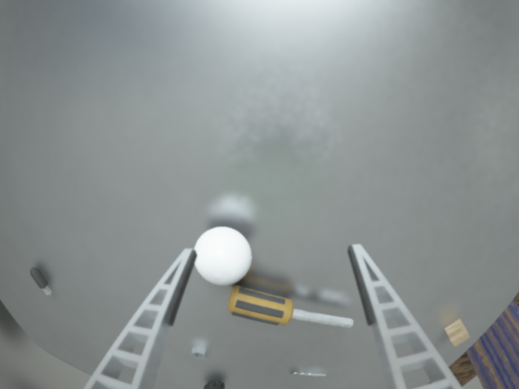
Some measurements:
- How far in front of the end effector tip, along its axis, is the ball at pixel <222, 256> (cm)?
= 3.2
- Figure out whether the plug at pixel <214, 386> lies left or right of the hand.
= left
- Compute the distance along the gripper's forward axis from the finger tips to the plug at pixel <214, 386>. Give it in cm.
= 4.0
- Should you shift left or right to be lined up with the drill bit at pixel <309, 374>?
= right
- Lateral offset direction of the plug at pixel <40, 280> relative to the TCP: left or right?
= left
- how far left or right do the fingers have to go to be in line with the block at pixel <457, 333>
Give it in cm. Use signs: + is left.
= -25.0
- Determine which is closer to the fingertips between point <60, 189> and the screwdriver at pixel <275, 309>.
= screwdriver at pixel <275, 309>
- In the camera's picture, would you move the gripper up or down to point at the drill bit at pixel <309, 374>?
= down
